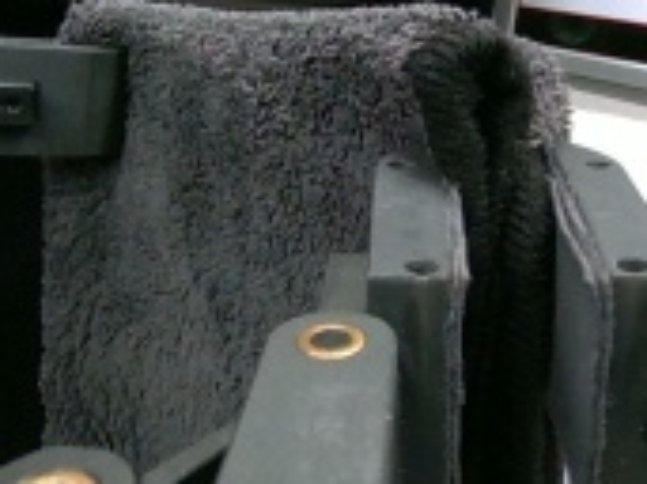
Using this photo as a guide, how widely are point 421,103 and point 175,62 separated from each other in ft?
0.283

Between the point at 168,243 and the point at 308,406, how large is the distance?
119 mm

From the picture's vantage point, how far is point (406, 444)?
0.271ft

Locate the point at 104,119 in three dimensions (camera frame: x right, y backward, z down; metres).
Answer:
(-0.048, -0.186, -0.028)

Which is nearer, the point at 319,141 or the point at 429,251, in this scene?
the point at 429,251

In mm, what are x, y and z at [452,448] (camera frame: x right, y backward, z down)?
(13, -84, 21)

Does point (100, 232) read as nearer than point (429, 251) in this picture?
No

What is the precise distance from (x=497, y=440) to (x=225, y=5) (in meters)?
1.165

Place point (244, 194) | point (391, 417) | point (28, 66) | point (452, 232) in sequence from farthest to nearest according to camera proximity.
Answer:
point (28, 66) > point (244, 194) > point (452, 232) > point (391, 417)

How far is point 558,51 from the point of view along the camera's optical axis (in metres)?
1.431

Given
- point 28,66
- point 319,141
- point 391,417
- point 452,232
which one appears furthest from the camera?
point 28,66

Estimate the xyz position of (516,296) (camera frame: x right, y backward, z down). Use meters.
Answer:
(0.023, -0.096, 0.006)

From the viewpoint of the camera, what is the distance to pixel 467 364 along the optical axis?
97mm

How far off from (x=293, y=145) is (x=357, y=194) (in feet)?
0.077

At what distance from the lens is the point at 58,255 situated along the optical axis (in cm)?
20.9

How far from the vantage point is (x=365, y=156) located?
12.0 centimetres

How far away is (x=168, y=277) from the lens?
7.06 inches

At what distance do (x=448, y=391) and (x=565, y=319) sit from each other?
1.7 centimetres

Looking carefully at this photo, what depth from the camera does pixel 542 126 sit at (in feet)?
0.358

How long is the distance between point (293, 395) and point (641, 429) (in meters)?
0.038

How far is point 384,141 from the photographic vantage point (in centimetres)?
11.5

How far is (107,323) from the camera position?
7.76 inches

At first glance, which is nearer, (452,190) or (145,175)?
(452,190)
